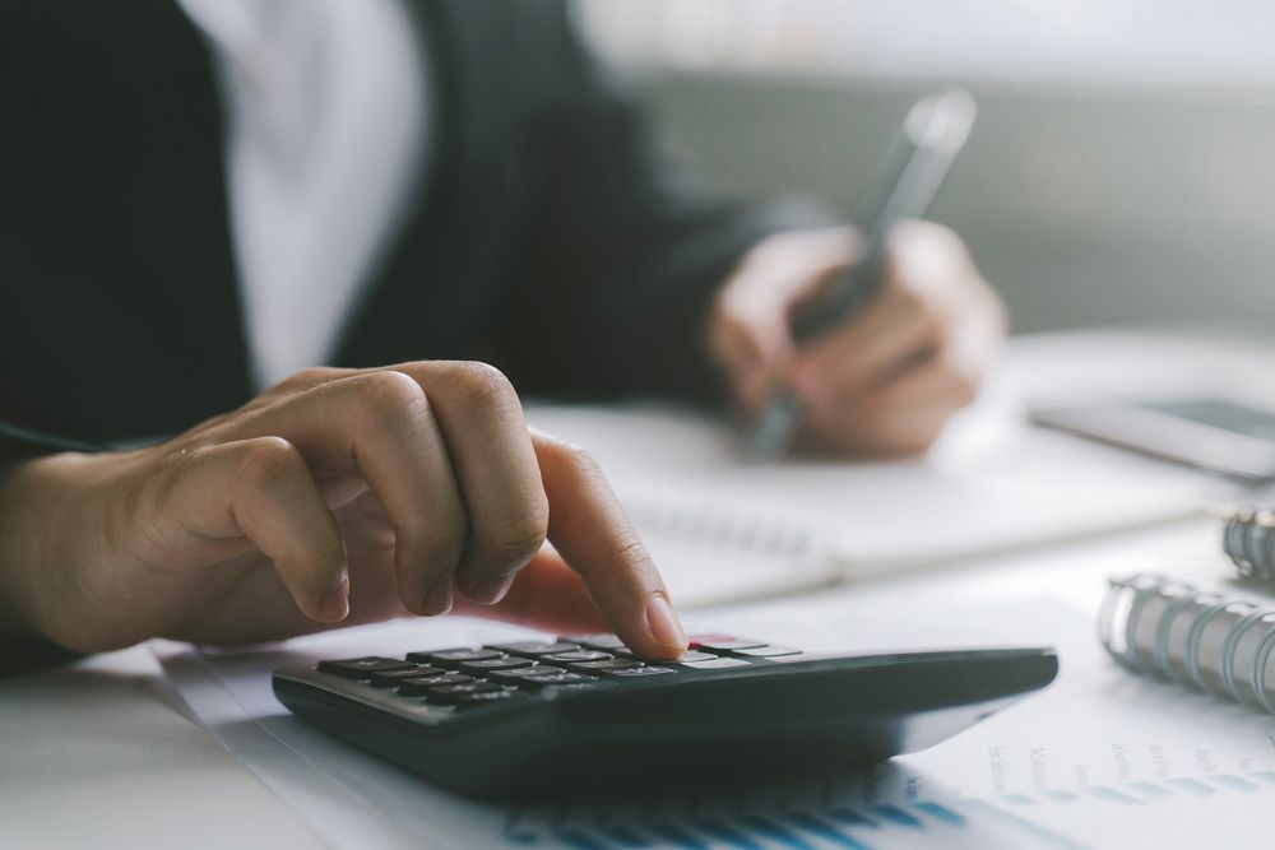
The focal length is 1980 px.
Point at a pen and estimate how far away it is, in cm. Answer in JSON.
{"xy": [886, 212], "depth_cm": 66.7}
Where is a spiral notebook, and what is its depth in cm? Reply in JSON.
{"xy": [859, 501], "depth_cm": 56.5}
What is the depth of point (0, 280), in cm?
58.6
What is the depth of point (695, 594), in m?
0.47
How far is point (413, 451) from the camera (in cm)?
37.3
